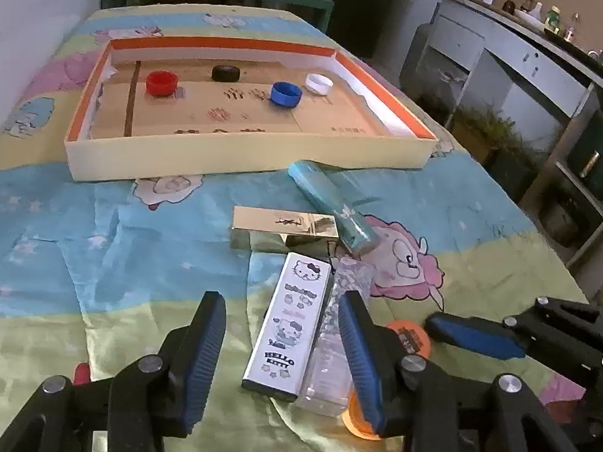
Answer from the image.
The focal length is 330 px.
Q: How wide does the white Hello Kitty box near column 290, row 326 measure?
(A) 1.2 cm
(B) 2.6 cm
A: B
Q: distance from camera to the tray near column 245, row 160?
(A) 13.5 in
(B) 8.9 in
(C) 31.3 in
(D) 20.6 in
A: B
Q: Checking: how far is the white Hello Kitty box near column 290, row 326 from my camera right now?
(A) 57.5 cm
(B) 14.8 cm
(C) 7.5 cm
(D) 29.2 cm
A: B
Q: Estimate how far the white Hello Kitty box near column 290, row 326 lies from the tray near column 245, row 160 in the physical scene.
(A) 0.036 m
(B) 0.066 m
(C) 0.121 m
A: C
